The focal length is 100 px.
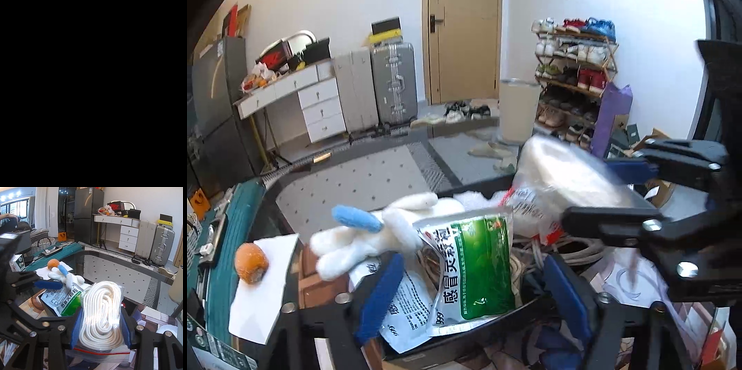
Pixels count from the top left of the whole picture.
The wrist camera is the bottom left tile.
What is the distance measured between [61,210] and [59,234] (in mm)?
807

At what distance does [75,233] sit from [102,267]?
224.5 centimetres

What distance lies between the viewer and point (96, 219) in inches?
73.79

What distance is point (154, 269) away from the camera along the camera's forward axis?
1422 millimetres

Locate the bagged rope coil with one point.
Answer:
(101, 312)

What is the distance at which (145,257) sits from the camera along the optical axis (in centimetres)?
164.0

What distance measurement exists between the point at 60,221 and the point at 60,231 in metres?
0.334

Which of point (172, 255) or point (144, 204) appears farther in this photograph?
point (172, 255)

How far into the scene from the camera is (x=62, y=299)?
223 millimetres

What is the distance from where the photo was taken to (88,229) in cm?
207.2

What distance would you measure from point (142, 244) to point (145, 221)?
44.0 centimetres

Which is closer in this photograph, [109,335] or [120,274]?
[109,335]

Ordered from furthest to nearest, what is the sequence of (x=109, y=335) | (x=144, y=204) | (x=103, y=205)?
(x=103, y=205)
(x=144, y=204)
(x=109, y=335)

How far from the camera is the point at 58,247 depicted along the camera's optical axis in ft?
2.263

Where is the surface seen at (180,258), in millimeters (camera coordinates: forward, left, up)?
(1470, -1943, 479)

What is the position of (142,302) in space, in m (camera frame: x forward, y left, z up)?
(0.281, -0.165, -0.076)

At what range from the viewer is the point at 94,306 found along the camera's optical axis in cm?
11.2

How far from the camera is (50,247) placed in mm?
728
